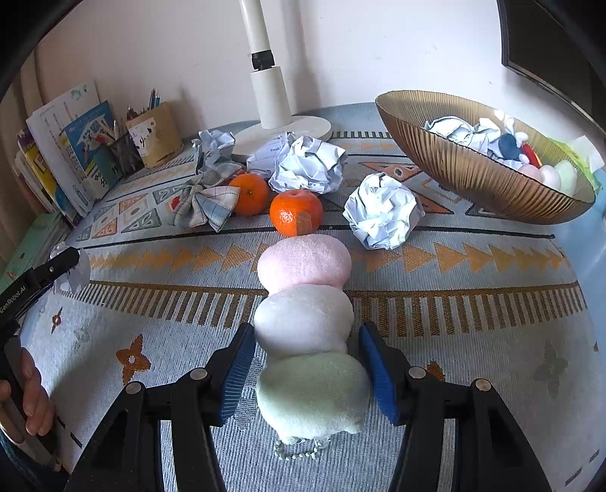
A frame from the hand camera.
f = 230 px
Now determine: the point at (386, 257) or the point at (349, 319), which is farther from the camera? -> point at (386, 257)
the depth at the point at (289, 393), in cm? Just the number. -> 8.2
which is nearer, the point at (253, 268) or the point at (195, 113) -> point at (253, 268)
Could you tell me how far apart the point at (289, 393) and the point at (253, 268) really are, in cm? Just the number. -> 10.2
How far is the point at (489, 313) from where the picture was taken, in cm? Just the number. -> 11.5
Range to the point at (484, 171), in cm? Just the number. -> 10.7
